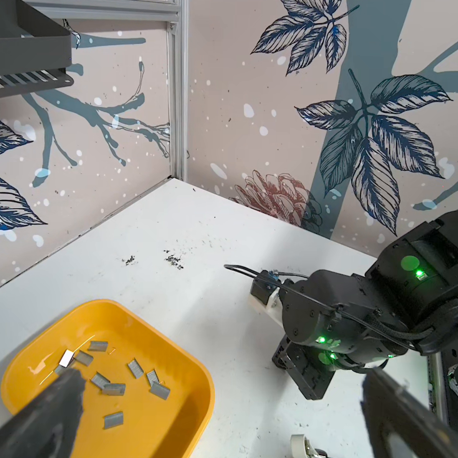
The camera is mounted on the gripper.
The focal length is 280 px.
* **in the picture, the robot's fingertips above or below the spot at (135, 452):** above
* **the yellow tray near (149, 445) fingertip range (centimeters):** 34.3
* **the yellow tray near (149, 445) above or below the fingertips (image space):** below
